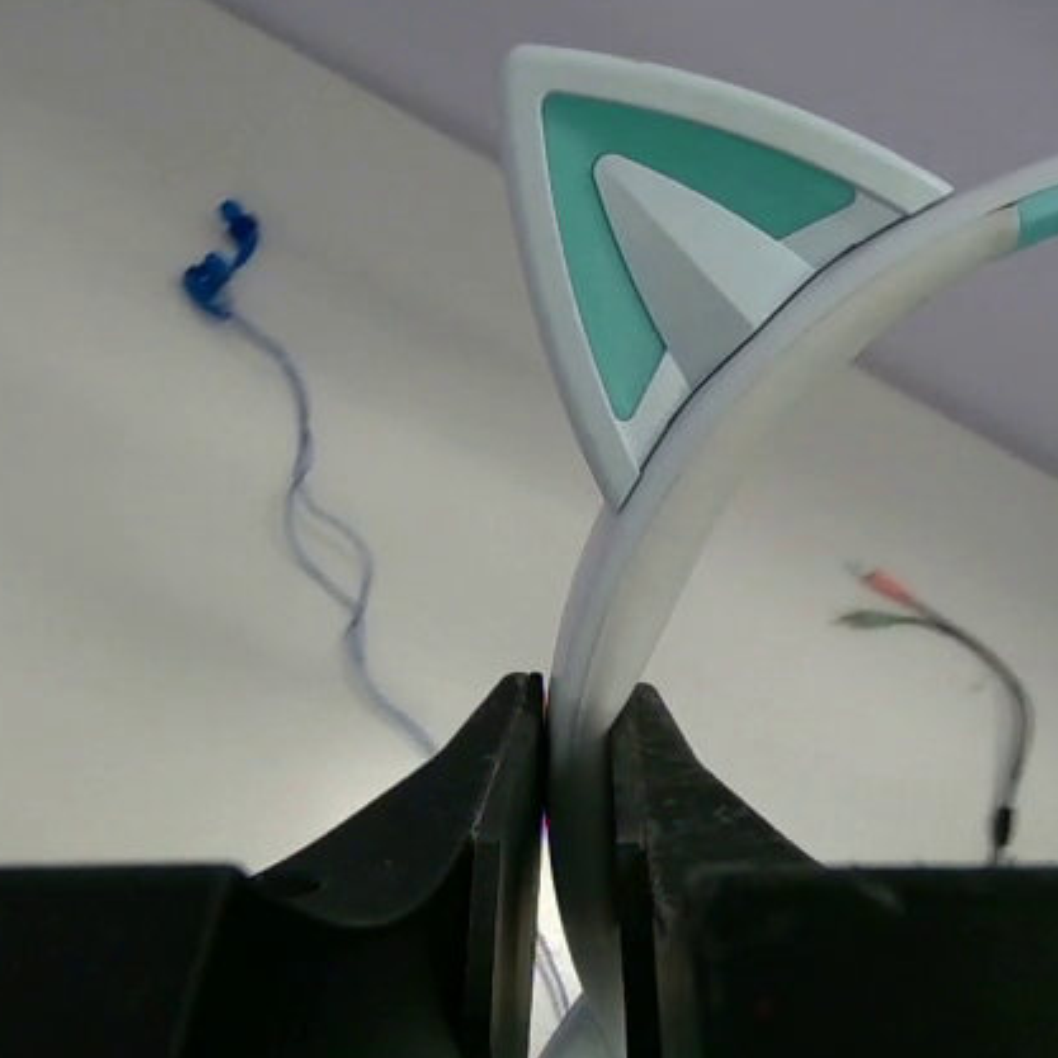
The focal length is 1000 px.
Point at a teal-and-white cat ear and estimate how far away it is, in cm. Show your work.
Pixel: (676, 196)
Edges: (509, 61), (760, 324)
Span in the image = √((760 − 509)² + (324 − 61)²) = 364 px
Real span ≈ 4.2 cm
Depth = focal length × real span ÷ span in the image = 1000 × 4.2 ÷ 364 = 11.5 cm
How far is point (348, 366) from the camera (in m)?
0.491
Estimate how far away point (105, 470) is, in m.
0.419
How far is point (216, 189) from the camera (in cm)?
50.0
